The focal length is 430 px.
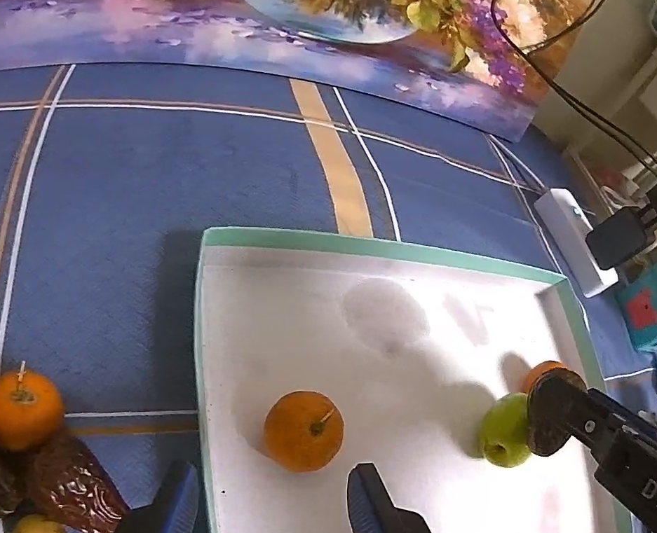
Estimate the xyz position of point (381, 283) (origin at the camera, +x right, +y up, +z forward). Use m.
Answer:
(0.033, -0.010, 0.268)

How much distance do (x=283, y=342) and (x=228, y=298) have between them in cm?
3.7

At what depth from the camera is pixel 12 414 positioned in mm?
125

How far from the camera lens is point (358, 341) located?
238 millimetres

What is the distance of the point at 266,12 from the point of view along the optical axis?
12.62 inches

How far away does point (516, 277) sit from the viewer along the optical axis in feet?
1.016

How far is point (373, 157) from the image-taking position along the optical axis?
13.23 inches

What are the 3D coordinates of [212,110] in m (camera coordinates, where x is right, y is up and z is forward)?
(-0.083, 0.122, 0.304)

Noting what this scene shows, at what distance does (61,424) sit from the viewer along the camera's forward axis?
14.4cm

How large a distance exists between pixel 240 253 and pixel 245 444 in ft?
0.321

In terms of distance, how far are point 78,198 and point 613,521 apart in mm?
432

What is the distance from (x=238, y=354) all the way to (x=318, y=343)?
1.77 inches

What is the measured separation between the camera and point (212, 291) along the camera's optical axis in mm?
218

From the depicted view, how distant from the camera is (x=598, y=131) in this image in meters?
0.569

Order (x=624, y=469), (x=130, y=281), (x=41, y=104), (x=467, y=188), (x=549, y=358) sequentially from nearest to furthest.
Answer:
(x=624, y=469), (x=130, y=281), (x=41, y=104), (x=549, y=358), (x=467, y=188)

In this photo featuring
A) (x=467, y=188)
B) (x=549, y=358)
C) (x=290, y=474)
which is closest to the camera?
(x=290, y=474)

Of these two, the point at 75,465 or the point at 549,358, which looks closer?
the point at 75,465

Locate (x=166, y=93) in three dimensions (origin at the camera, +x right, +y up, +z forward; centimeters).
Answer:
(-11.8, 14.0, 30.0)

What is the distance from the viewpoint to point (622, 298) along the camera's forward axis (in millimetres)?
411

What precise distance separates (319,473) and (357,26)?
1.183 ft

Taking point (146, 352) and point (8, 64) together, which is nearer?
point (146, 352)

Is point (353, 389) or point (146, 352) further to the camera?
point (353, 389)

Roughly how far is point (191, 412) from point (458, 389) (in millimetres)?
159
